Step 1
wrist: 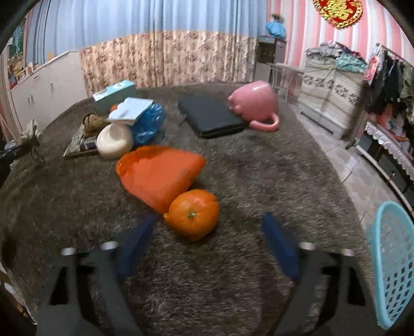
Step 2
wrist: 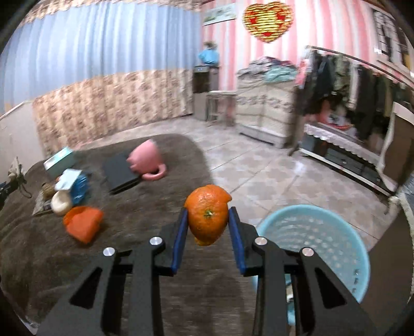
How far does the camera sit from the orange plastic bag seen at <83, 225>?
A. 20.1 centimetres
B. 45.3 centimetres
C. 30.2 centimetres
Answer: A.
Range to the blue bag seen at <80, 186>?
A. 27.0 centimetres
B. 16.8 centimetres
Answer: A.
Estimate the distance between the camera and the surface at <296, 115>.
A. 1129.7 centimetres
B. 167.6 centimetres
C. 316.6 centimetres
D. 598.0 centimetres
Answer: B.
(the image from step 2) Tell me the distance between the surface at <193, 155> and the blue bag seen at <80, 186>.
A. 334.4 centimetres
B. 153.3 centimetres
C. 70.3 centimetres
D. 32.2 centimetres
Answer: D.
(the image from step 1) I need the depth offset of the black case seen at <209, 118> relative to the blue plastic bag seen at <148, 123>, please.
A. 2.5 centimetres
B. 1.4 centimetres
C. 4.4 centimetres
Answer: C.
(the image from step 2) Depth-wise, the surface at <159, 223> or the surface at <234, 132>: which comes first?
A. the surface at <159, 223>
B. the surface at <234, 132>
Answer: A.
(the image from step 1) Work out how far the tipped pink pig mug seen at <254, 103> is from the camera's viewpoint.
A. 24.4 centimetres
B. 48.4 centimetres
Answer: A.
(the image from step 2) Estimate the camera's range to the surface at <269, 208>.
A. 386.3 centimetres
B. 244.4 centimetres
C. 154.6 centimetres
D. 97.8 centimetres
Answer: D.
